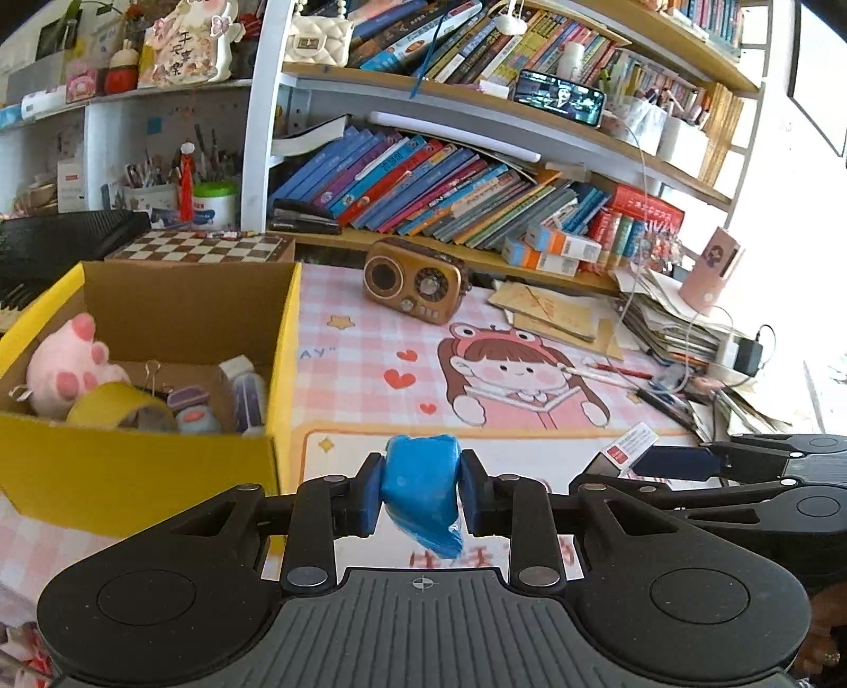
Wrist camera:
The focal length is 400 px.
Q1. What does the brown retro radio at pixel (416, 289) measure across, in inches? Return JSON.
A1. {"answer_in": 3.6}

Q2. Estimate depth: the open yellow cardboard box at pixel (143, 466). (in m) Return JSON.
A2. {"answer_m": 0.159}

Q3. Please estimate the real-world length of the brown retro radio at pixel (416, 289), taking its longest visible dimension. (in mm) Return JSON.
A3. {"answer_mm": 138}

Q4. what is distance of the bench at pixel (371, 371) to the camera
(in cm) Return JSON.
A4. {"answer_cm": 42.1}

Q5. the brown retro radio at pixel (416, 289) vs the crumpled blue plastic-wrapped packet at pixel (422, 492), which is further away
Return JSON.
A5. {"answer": "brown retro radio"}

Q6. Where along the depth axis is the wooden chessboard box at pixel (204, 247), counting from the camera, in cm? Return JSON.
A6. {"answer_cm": 50.1}

